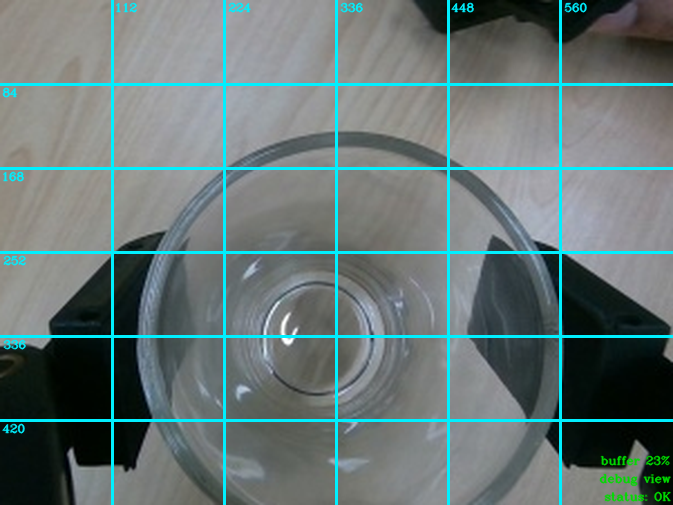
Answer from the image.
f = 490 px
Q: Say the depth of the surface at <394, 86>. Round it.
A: 23 centimeters
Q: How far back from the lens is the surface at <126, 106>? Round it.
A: 22 centimeters
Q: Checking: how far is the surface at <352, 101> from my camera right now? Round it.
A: 22 centimeters
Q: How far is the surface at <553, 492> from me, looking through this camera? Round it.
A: 20 centimeters
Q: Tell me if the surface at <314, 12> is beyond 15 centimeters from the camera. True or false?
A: true
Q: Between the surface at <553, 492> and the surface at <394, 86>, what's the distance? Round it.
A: 18 centimeters
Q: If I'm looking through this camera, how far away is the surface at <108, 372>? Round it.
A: 7 centimeters
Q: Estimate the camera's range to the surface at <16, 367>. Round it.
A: 6 centimeters
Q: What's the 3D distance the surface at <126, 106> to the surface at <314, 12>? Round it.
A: 10 centimeters
